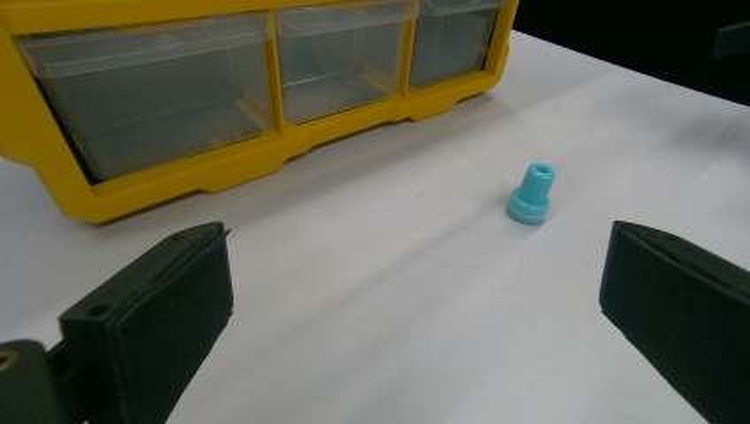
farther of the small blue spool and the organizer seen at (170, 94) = the small blue spool
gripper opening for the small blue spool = 2.0 centimeters
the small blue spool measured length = 4.2 centimeters
